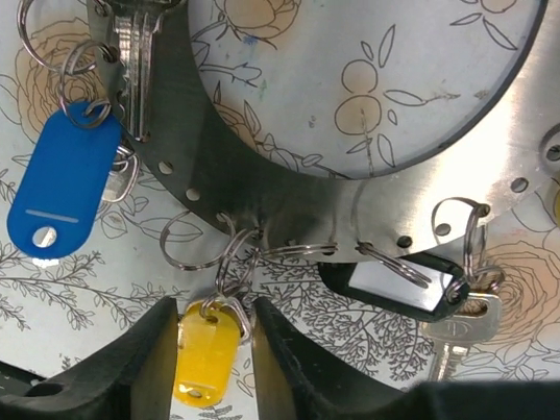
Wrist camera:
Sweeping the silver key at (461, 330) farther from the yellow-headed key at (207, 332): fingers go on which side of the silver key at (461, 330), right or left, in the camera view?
left
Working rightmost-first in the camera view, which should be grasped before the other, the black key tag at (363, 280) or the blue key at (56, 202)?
the black key tag
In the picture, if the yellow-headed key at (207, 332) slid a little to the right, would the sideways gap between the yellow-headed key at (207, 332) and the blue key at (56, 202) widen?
yes
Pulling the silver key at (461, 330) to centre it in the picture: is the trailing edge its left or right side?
right
